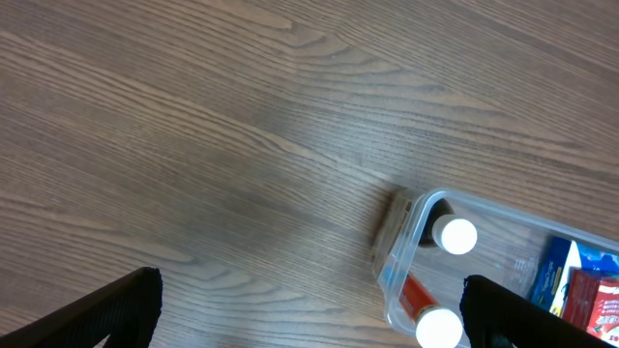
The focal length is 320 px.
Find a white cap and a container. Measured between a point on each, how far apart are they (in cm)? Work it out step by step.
White cap: at (455, 231), depth ≈ 24.9 cm
Container: at (515, 233), depth ≈ 37.6 cm
Gap across the image ≈ 13.4 cm
Depth gap = 37.6 − 24.9 = 12.7 cm
Straight-line distance = √(gap across the image² + depth gap²) = √(13.4² + 12.7²) = 18.5 cm
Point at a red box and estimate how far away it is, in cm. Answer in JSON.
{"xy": [592, 304], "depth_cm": 31.6}
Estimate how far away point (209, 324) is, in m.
0.359
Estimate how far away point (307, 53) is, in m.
0.344
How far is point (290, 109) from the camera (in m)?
0.347
